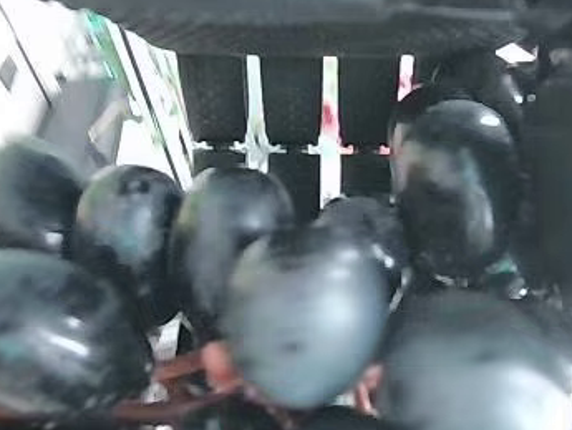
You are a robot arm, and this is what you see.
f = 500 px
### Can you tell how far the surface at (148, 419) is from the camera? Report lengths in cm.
It's roughly 7.0 centimeters from the lens.

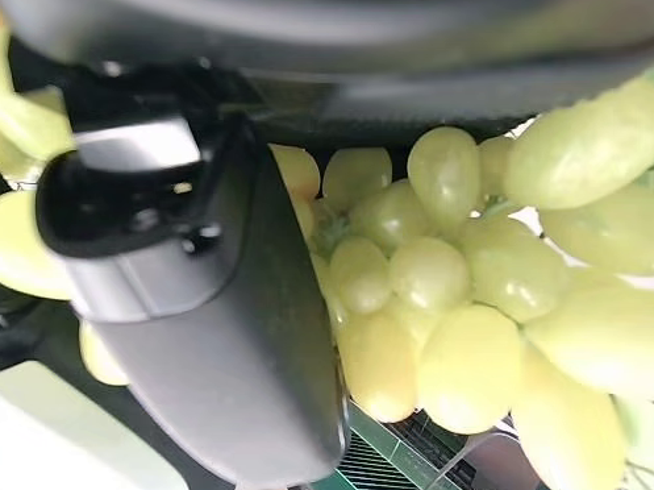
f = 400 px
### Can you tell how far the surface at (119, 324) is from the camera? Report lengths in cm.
It's roughly 6.1 centimeters from the lens.

